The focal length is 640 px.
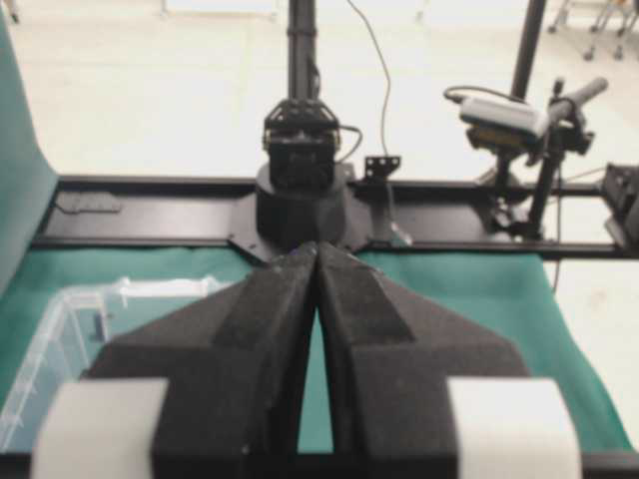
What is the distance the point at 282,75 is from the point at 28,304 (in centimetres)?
224.7

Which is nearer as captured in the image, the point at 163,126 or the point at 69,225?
the point at 69,225

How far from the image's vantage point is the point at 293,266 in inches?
5.35

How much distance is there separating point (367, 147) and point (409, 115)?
0.369m

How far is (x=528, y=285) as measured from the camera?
83.0 centimetres

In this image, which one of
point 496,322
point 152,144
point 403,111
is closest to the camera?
point 496,322

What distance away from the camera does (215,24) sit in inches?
132.45

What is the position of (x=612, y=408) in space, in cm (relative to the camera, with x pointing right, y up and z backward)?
(31.8, -18.3, -66.3)

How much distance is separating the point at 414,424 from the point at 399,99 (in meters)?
2.820

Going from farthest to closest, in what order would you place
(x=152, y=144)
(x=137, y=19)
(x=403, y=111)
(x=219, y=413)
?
(x=137, y=19)
(x=403, y=111)
(x=152, y=144)
(x=219, y=413)

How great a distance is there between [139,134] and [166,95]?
1.152 ft

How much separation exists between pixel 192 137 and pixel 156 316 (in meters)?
1.843

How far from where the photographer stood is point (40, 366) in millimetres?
494

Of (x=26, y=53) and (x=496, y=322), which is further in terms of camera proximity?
(x=26, y=53)

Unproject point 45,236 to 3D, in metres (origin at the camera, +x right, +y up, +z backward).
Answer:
(-0.362, -0.002, -0.870)

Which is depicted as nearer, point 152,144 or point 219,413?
point 219,413

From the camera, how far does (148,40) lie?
3.136 m

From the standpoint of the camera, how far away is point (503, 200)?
0.999 meters

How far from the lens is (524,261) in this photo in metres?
0.866

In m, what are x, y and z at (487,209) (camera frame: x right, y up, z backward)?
(0.274, 0.039, -0.978)

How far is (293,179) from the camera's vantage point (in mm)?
830

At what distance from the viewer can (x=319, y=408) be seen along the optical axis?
630 millimetres

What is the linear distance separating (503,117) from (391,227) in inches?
11.30
